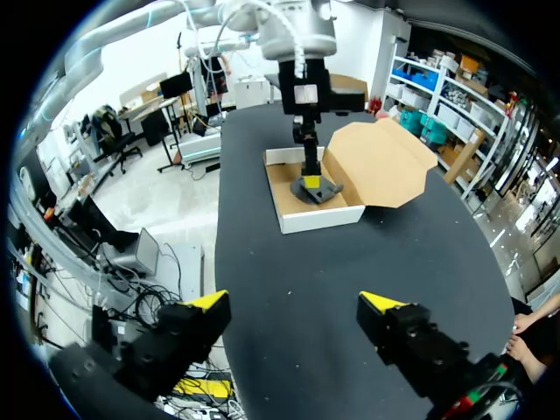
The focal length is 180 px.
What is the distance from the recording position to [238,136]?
516 mm

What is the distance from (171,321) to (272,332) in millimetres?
180

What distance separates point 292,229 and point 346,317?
0.523ft

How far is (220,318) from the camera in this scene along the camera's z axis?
89 millimetres

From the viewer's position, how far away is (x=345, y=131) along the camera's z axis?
397 millimetres

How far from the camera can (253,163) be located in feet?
1.391

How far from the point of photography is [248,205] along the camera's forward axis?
0.338 meters

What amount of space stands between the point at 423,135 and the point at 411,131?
0.724 feet

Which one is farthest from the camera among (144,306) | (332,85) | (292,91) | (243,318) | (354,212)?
(332,85)

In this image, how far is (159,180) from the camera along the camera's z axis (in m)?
1.536

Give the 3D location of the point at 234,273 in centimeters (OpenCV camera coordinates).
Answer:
(-8.6, 7.2, 25.5)

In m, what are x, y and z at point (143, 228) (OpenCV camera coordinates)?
(-0.875, 0.025, 0.815)

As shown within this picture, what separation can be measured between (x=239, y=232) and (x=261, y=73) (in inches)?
125.93

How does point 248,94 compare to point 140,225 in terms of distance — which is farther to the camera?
point 248,94

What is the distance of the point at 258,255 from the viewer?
27.6 centimetres

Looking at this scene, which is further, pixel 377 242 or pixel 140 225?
pixel 140 225

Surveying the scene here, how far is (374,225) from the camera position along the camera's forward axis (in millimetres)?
323
